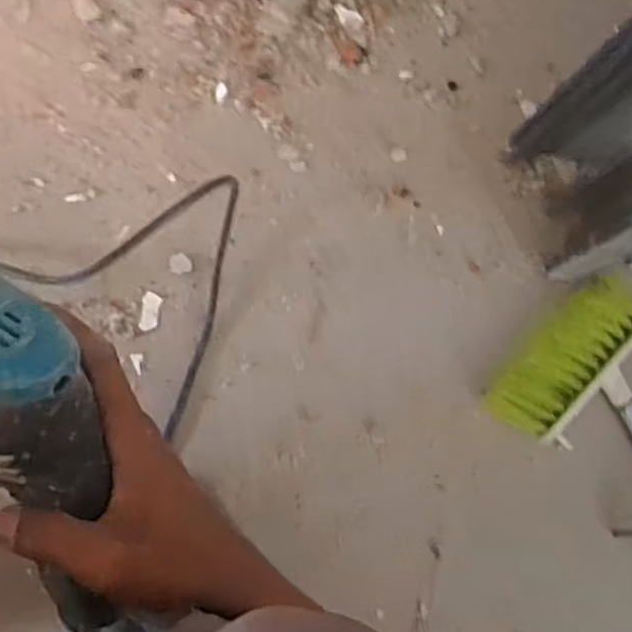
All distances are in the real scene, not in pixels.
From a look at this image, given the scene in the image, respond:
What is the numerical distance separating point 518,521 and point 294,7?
0.504 meters

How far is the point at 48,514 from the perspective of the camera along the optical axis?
31.9 cm

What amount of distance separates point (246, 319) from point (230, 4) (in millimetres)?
281

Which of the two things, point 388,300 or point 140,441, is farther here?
point 388,300

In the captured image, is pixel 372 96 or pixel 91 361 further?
pixel 372 96

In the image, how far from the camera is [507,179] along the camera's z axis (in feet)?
2.202

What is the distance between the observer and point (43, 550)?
1.028 feet

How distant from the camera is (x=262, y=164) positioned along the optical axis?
0.642 metres

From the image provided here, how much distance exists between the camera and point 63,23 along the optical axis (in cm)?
62.3

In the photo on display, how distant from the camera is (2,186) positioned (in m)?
0.612

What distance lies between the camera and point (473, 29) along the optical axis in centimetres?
67.2

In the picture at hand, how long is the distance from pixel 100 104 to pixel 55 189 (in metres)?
0.084

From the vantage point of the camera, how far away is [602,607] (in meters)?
0.666

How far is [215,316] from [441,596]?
0.316 meters

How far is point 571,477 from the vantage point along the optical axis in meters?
0.665

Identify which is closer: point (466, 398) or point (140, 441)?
point (140, 441)

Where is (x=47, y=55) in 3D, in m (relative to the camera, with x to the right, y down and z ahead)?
(-0.231, -0.225, 0.620)

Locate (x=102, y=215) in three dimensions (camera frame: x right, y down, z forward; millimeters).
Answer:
(-182, -87, 621)

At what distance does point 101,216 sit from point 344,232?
211 millimetres

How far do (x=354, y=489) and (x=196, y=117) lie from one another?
356mm

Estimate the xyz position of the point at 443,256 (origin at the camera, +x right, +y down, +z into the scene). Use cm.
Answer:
(11.7, -5.5, 66.1)
